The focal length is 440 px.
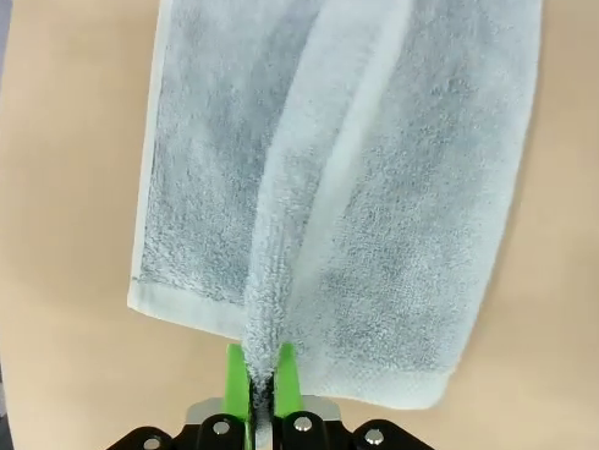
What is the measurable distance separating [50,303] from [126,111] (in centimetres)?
12.7

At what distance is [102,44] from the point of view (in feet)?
0.66

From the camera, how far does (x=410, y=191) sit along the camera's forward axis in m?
0.20

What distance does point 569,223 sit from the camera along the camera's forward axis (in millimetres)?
198

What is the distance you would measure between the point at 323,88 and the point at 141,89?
9.0 centimetres

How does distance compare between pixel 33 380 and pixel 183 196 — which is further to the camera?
pixel 33 380

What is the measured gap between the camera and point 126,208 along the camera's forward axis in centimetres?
21.9

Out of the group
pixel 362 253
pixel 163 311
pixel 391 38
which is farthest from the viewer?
pixel 163 311

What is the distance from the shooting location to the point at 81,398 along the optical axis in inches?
9.91

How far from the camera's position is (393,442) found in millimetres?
97

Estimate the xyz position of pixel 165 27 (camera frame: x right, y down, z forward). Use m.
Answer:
(-0.063, -0.098, 0.196)

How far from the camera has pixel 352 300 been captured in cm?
21.0

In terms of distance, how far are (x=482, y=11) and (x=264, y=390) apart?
18.6 centimetres

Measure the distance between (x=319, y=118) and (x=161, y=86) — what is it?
0.08m

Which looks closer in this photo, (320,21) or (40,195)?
(320,21)

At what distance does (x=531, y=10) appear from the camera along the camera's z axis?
175mm

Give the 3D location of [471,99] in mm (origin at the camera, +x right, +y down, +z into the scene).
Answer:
(80, -58, 190)
